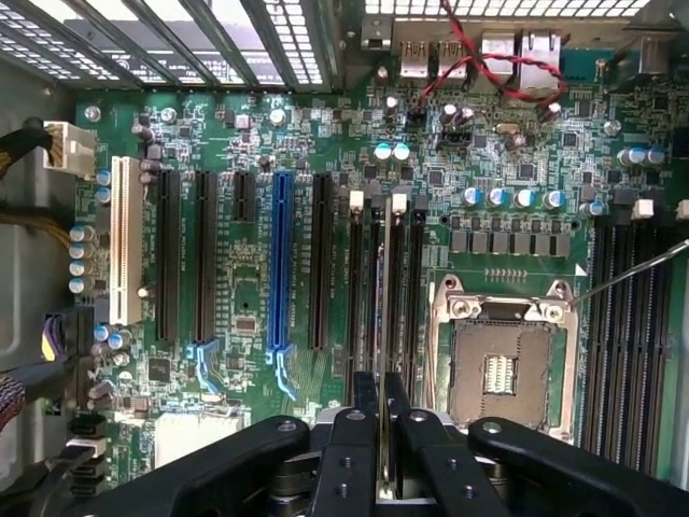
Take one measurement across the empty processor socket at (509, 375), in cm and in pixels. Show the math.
Actual size ≈ 4.8 cm
Edges: (453, 372), (547, 378)
Apparent size = √((547 - 453)² + (378 - 372)²) = 94 px
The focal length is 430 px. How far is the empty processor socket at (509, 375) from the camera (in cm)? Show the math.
Distance = focal length · actual size / apparent size = 430 · 4.8 / 94 = 22.0 cm
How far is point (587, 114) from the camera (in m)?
0.212
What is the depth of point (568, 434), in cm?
21.9
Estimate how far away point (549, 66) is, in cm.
18.2
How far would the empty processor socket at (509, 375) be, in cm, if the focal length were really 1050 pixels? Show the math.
Distance = focal length · actual size / apparent size = 1050 · 4.8 / 94 = 53.6 cm
